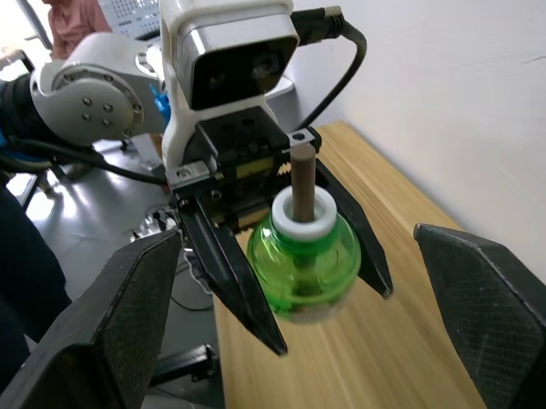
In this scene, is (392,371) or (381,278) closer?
(381,278)

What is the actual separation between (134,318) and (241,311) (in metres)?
0.058

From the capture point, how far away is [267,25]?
0.116m

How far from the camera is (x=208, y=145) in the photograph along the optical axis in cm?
14.8

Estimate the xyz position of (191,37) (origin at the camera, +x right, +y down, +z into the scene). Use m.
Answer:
(-0.026, -0.053, 0.108)

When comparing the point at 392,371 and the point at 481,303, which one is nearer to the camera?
the point at 481,303

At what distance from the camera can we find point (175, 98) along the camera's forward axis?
14.7cm

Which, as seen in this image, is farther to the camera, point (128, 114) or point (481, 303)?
point (128, 114)

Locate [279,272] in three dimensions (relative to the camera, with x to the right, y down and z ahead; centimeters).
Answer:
(0.2, 2.5, 12.4)

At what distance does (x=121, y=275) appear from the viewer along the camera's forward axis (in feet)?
0.236

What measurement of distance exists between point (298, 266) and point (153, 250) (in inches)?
2.13

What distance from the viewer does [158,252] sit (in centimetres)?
8.7

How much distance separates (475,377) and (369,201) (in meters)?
0.448

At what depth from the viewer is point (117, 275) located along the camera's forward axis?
7.2cm

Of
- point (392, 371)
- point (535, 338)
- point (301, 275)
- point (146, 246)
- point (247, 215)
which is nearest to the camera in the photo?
point (535, 338)

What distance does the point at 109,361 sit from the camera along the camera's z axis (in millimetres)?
61

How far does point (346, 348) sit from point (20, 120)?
0.337m

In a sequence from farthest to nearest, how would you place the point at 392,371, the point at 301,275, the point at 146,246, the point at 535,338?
the point at 392,371, the point at 301,275, the point at 146,246, the point at 535,338

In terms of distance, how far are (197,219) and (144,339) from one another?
0.080m

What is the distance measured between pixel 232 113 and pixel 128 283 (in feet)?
0.355

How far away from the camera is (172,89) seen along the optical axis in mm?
145

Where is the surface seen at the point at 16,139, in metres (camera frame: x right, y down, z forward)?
(-0.172, -0.044, 0.226)

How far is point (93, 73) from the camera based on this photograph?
0.201 meters
